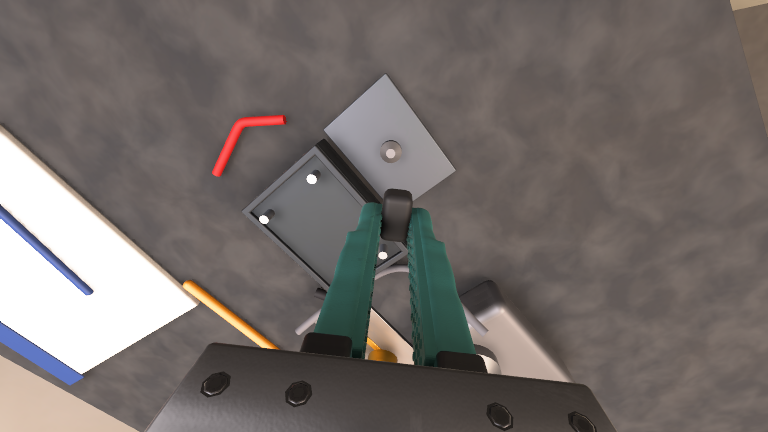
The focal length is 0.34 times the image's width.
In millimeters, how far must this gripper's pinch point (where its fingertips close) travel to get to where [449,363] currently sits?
104

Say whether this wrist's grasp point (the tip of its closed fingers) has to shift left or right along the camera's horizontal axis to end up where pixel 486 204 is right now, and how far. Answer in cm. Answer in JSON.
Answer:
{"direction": "right", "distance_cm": 11.8}

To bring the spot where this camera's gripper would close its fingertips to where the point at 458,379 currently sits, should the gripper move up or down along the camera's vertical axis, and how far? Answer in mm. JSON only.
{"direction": "down", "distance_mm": 32}

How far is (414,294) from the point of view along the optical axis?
106 mm

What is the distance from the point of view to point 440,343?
7.7cm

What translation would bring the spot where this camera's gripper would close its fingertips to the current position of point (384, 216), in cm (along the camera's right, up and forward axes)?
(-0.6, 0.1, -1.6)

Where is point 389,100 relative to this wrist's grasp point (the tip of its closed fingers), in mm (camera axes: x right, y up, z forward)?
(-1, 121, 127)

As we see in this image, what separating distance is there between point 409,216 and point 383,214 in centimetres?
1.4

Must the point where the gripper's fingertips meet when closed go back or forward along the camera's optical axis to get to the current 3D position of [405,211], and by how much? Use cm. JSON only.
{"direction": "back", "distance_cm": 1.9}

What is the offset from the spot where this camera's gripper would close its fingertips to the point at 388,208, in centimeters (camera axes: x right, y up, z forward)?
(-0.4, 0.5, -1.9)

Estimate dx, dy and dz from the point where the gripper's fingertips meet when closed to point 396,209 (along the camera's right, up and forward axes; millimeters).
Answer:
(0, 5, -19)

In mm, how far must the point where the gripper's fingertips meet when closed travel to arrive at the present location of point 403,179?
169

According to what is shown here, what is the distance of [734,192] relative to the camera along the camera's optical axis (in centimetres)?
32.5

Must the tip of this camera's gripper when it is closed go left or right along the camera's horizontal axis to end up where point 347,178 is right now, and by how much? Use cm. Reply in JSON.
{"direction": "left", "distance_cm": 4.6}

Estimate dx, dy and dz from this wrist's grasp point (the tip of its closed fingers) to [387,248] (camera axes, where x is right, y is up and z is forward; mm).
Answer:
(-2, -37, 163)

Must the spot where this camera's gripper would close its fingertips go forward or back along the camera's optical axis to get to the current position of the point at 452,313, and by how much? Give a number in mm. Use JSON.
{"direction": "back", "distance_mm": 80}

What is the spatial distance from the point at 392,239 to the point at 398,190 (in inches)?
1.07

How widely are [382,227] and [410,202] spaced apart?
0.069 feet

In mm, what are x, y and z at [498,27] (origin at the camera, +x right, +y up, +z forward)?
(109, 179, 269)

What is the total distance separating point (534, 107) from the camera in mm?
297
